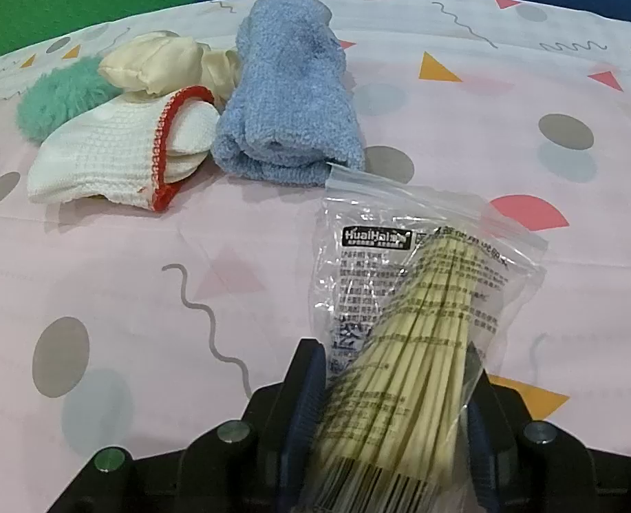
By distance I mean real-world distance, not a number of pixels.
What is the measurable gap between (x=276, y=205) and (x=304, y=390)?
95 mm

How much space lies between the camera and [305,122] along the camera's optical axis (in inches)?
6.15

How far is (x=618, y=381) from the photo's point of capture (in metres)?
0.106

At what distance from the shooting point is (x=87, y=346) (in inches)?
5.51

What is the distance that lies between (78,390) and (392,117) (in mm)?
186

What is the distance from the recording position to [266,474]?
70 mm

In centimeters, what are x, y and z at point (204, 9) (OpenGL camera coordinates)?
(-11.1, 22.4, -33.6)

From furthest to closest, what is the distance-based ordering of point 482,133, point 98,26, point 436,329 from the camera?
point 98,26, point 482,133, point 436,329

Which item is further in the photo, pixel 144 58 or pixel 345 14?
pixel 345 14

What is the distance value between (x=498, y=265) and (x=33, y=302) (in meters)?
0.185

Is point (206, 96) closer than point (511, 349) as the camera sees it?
No

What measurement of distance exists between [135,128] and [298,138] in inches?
3.07

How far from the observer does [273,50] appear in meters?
0.165

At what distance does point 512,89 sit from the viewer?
21.1cm

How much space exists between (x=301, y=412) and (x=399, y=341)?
3.0cm

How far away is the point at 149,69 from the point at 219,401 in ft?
0.479

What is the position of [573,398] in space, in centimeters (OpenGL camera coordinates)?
(7.7, -4.5, -10.7)

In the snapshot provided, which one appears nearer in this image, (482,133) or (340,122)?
(340,122)

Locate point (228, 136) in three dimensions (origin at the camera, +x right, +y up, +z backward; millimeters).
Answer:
(-36, 47, -163)

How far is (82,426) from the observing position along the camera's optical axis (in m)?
0.121

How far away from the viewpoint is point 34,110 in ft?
0.734

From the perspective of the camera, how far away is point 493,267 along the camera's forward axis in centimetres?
11.8

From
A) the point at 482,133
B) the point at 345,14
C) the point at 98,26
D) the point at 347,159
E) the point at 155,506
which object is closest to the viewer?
the point at 155,506
